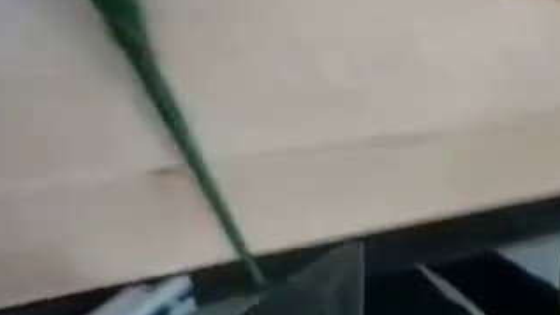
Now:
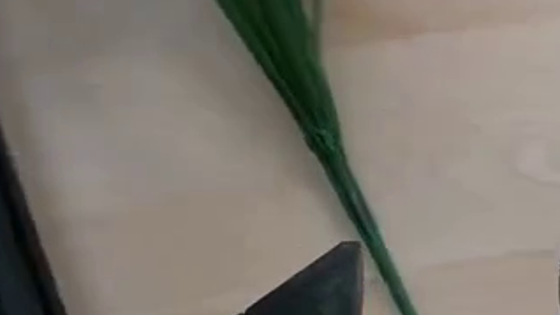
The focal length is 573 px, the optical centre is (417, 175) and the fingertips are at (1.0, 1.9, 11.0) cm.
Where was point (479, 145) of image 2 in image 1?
[280, 48]
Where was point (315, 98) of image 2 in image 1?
out of view
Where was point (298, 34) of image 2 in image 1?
out of view
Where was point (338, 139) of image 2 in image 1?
[144, 35]
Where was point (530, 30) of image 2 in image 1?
out of view
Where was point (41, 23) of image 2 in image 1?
out of view
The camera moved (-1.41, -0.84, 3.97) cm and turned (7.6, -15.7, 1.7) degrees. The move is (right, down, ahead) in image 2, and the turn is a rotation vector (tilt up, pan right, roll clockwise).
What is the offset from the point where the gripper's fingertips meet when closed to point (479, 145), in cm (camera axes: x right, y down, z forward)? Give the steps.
Match in image 1: (280, 48)
Lens distortion: small
With the camera's turn undone = (280, 48) rotated by (-7.6, 15.7, -1.7) degrees = (438, 130)
Disparity in x = 438 − 479 = -41 px
Pixels from centre = 438 − 417 = 21 px
Depth = (focal length × move right − pixels from centre × move ahead) / disparity = (573 × (-1.41) − 21 × 3.97) / (-41) = (-807.93 − 83.37) / (-41) = -891.3 / (-41) = 21.7 cm
Right of the camera = (x − centre x) × depth / focal length = (479 − 417) × 21.7 / 573 = 2.3 cm
Down from the camera = (y − centre y) × depth / focal length = (145 − 175) × 21.7 / 573 = -1.1 cm
Offset = (right, down, depth) − fingertips = (2.3, -1.1, 21.7) − (1.0, 1.9, 11.0) = (1.3, -3.0, 10.7) cm
If I closed now, would that point be between the fingertips? no
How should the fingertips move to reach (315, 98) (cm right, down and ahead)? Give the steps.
Match in image 1: out of view, so can't triangulate
Depth by eye ≈ 19.7 cm
Right of the camera = (x − centre x) × depth / focal length = (315 − 417) × 19.7 / 573 = -3.5 cm
Down from the camera = (y − centre y) × depth / focal length = (98 − 175) × 19.7 / 573 = -2.6 cm
Offset = (right, down, depth) − fingertips = (-3.5, -2.6, 19.7) − (1.0, 1.9, 11.0) = (-4.5, -4.5, 8.7) cm
If I closed now, would that point be between the fingertips? no
